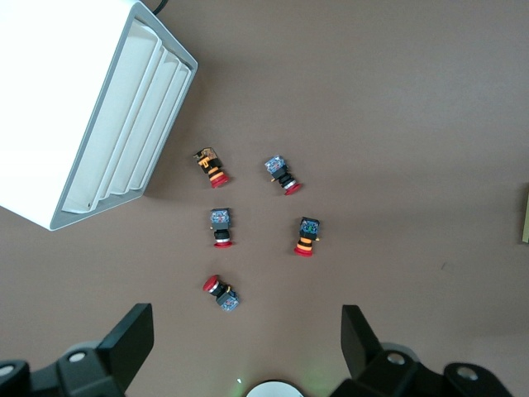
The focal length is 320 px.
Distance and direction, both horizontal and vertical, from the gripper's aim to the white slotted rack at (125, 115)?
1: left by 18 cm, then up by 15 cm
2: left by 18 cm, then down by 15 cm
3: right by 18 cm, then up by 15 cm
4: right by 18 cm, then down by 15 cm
1: left by 18 cm, then up by 15 cm
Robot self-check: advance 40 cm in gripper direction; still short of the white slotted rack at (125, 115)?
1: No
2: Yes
1: No
